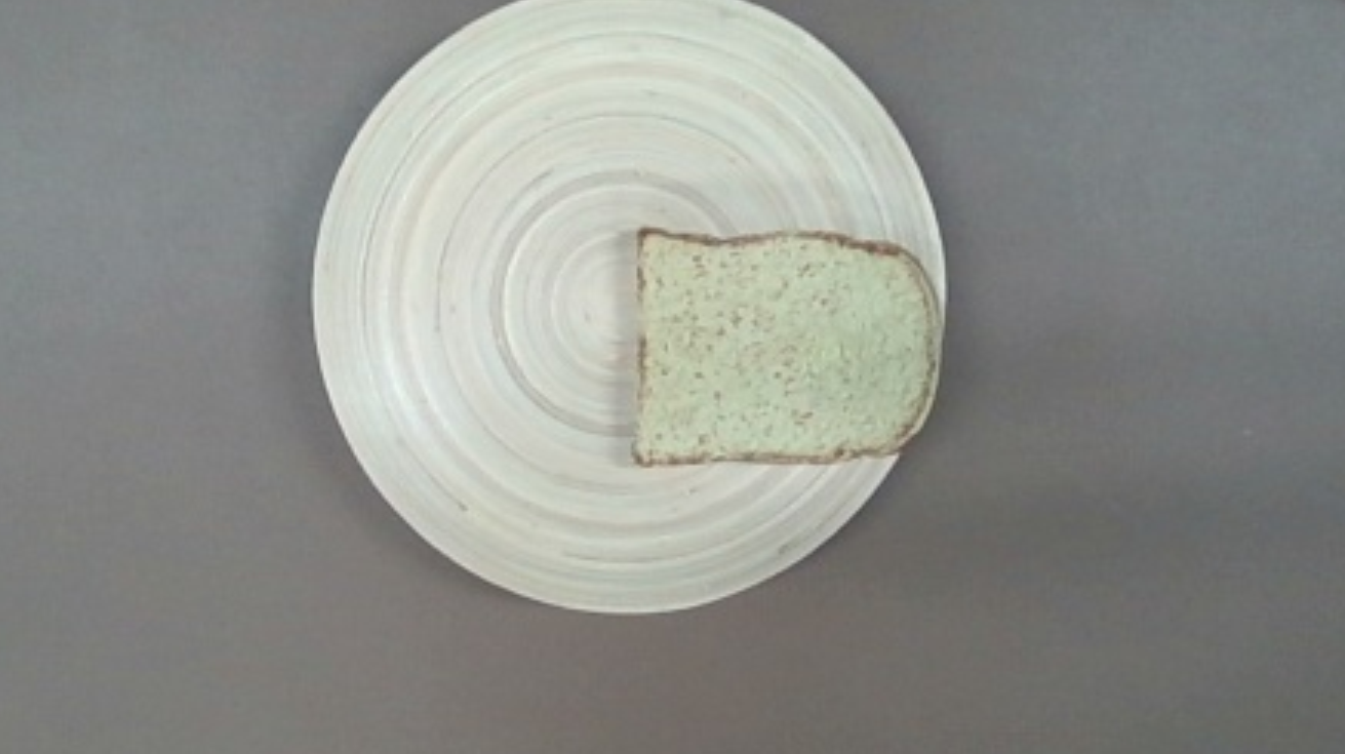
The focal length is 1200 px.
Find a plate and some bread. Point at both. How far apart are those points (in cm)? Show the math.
Plate: at (589, 115), depth ≈ 57.7 cm
Bread: at (786, 346), depth ≈ 57.0 cm
Gap across the image ≈ 14.6 cm
Depth gap = 57.7 - 57.0 = 0.7 cm
Total distance = sqrt(gap across the image^2 + depth gap^2) = sqrt(14.6^2 + 0.7^2) = 14.6 cm
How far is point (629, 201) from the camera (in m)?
0.59
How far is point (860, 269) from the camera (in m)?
0.56
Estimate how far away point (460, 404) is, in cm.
60.2
